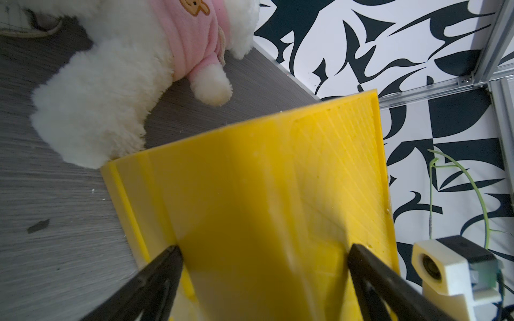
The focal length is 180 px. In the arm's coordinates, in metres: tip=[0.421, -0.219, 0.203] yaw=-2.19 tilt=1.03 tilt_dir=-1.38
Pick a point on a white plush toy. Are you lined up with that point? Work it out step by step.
White plush toy: pixel (159, 41)
Going straight down, the gripper lands at: (262, 255)
Gap right in the image ≈ -0.033 m
Gap up in the image ≈ 0.156 m
Image right, in the arm's axes = (cos(yaw), sin(yaw)) = (cos(-2.19), sin(-2.19)) = (-0.580, -0.814)
Image up, in the arm's axes = (-sin(yaw), cos(yaw)) = (0.814, -0.580)
Move = gap right × image right + gap up × image up = -0.033 × (-0.580, -0.814) + 0.156 × (0.814, -0.580) = (0.146, -0.064) m
Goal = tip + move = (0.421, -0.219) + (0.146, -0.064) = (0.567, -0.283) m
Length of the move = √(0.146² + (-0.064)²) = 0.159 m
Lined up (within 0.02 m)? 0.159 ≥ 0.02, so no
